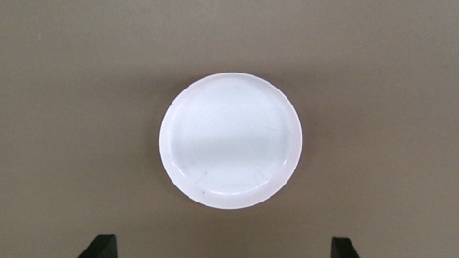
<question>How far must I push the gripper forward so the fingertips line up with the plate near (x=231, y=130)? In centimetres, please.</question>
<answer>Roughly 32.5 centimetres</answer>
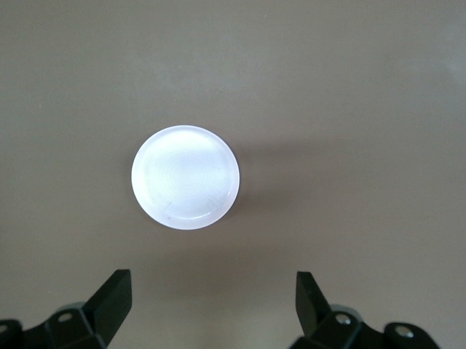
<question>How far must I push the gripper forward so the fingertips line up with the plate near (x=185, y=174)? In centimetres, please.</question>
<answer>Roughly 34.3 centimetres</answer>
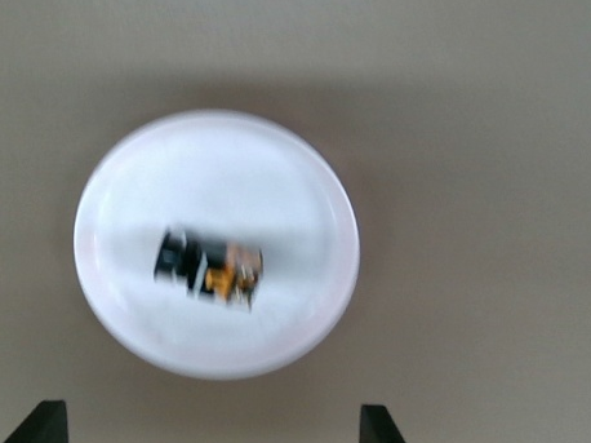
<question>How far must I push the gripper forward so the fingertips line up with the plate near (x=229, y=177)? In centimetres, please.</question>
<answer>Roughly 17.1 centimetres</answer>
